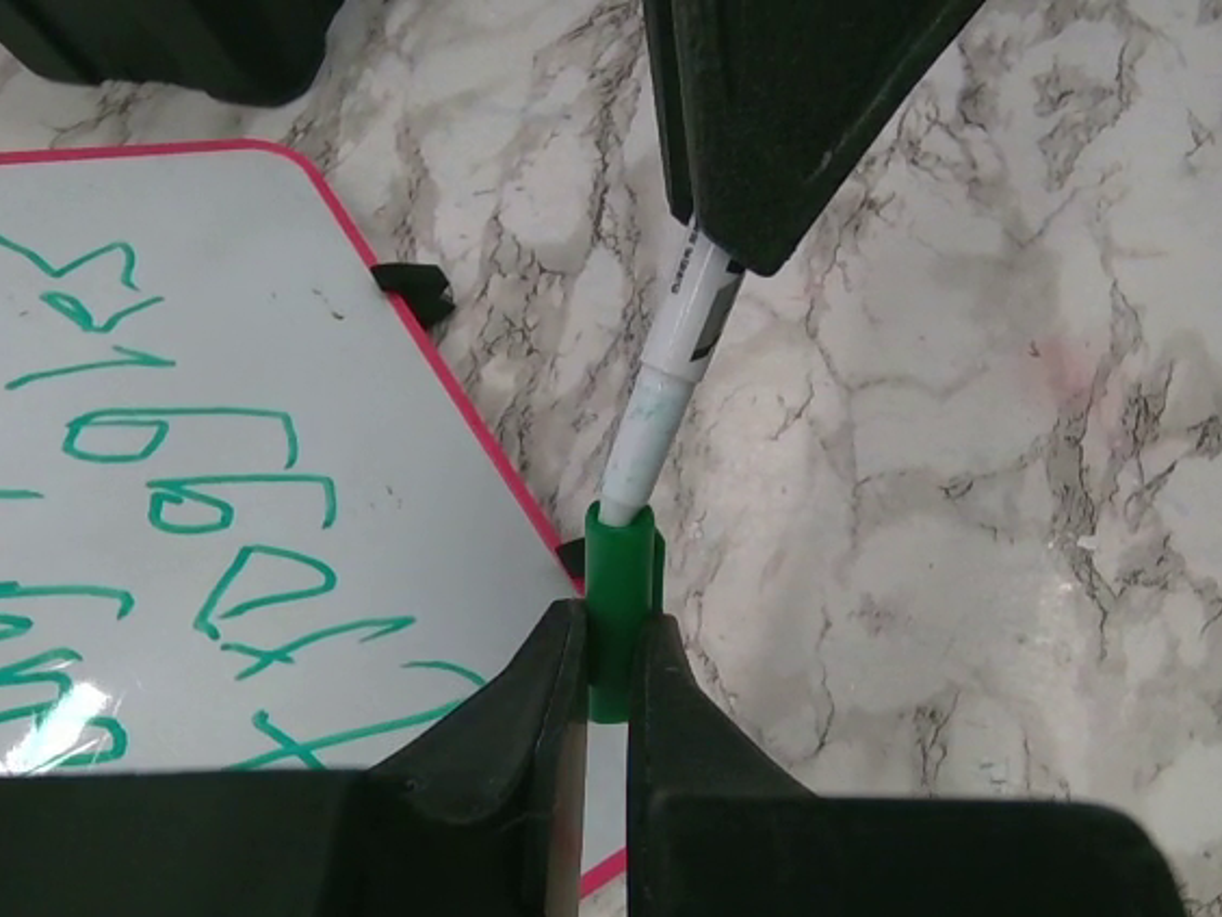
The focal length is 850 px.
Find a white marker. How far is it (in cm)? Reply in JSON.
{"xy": [692, 315], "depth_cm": 11.8}
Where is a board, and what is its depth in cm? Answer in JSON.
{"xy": [243, 540], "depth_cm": 27.4}
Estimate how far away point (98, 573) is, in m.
0.253
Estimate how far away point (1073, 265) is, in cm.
35.5
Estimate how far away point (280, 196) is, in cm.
36.8
